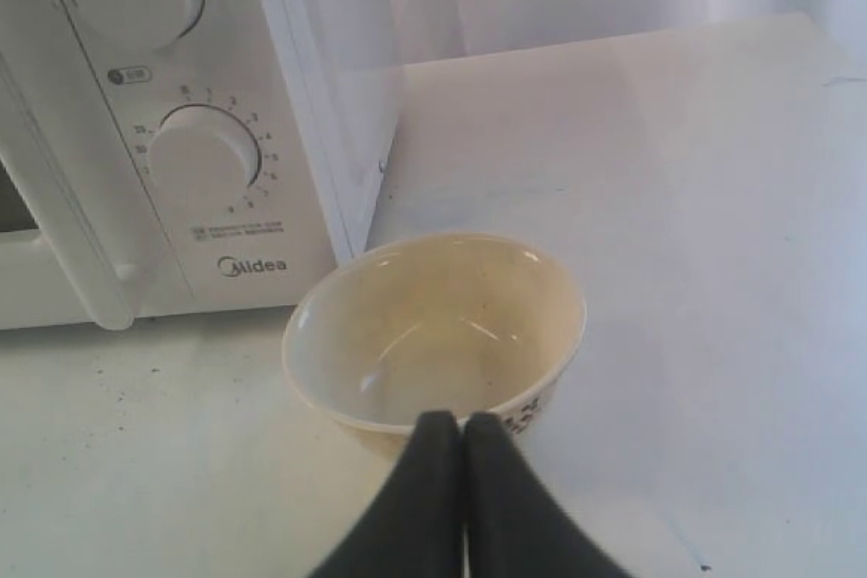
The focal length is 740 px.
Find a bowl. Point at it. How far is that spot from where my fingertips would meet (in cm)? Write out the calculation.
Where the fingertips would meet: pixel (456, 477), depth ≈ 12.0 cm
Bowl: pixel (434, 328), depth ≈ 38.0 cm
Forward = object depth − fingertip depth = 38.0 − 12.0 = 26.0 cm
Right of the fingertips ≈ -0.8 cm
Down from the fingertips ≈ -0.4 cm
Total distance = √(forward² + right² + down²) = √(26.0² + (-0.8)² + (-0.4)²) = 26.0 cm
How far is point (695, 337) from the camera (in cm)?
37.7
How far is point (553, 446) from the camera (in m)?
0.331
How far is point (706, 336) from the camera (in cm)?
37.7
